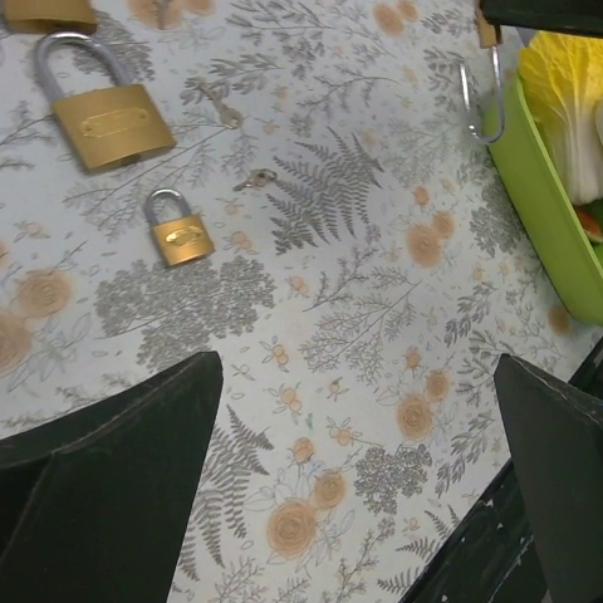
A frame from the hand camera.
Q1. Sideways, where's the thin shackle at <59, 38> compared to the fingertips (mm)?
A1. 215 mm left.

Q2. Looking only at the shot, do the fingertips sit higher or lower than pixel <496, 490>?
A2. Higher.

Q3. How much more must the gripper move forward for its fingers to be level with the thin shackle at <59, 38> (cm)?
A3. Approximately 28.2 cm.

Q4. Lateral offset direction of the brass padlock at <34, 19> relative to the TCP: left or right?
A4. Left.

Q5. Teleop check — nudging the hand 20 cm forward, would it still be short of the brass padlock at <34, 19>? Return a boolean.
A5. True

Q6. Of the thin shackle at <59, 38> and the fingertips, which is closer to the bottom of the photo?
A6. The fingertips.

